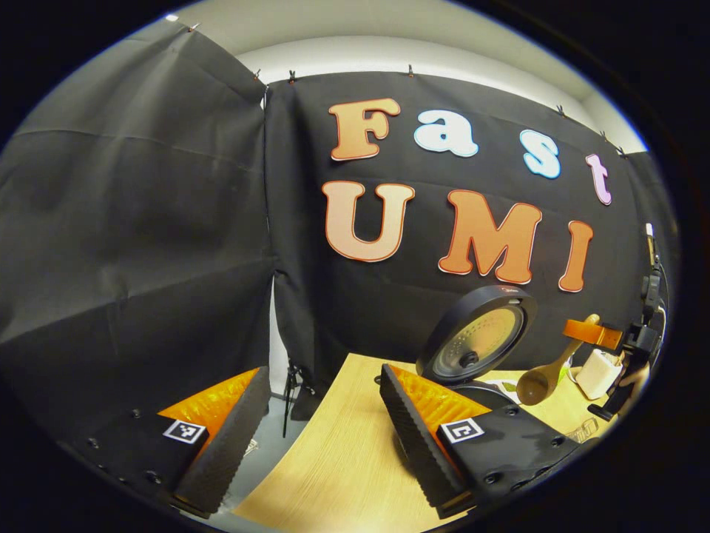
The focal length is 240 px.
Say how much deeper the surface at <473, 149> sits than the surface at <162, 122>. -> ~0.36 meters
Which object has the greater depth, the surface at <217, 433> or the surface at <311, 272>? -> The surface at <311, 272>
Tell me the distance from the camera to the surface at <183, 206>. -> ~0.48 meters
If I'm looking through this camera, how far away is the surface at <487, 209>? -> ~0.71 meters
Compute the norm of the vector from the surface at <473, 149> to the surface at <311, 272>. -> ~0.90 meters
Estimate the real-world distance between the surface at <162, 122> and the surface at <487, 209>. -> ~1.03 meters
Depth to the surface at <427, 235>, please. -> ~0.80 meters
